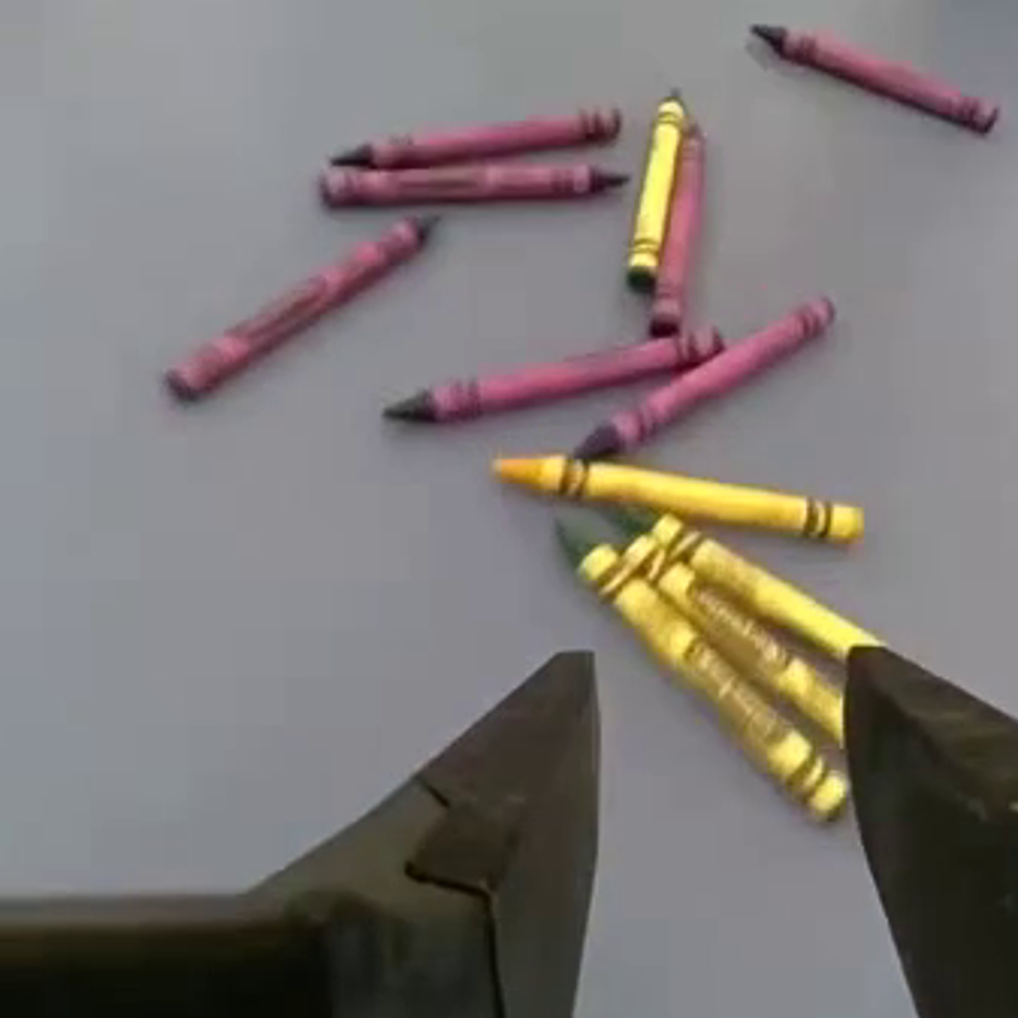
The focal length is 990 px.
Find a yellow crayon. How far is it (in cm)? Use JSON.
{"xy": [753, 509], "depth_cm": 24.0}
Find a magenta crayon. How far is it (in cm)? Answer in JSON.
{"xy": [886, 77], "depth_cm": 34.8}
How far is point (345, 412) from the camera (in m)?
0.249
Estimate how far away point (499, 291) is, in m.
0.277
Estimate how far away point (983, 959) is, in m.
0.072
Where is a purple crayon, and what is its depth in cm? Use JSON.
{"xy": [780, 336], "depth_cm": 27.1}
